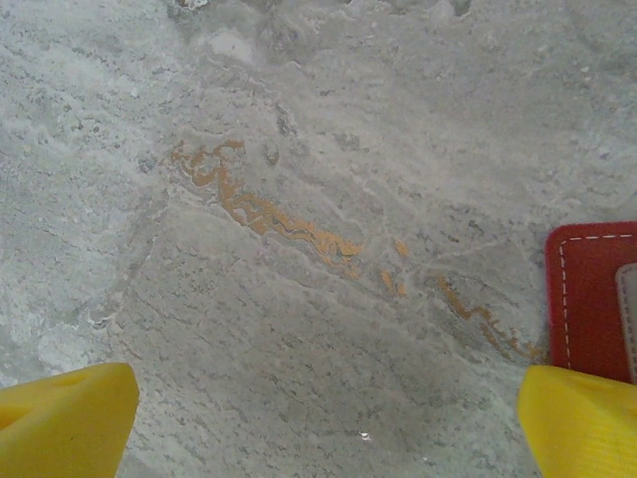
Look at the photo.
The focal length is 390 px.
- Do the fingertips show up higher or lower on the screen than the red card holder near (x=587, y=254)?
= lower
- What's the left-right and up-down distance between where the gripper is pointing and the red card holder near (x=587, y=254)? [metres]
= 0.059 to the right, then 0.030 up
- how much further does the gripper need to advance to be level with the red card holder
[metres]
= 0.011
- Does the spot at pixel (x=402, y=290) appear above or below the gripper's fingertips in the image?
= above
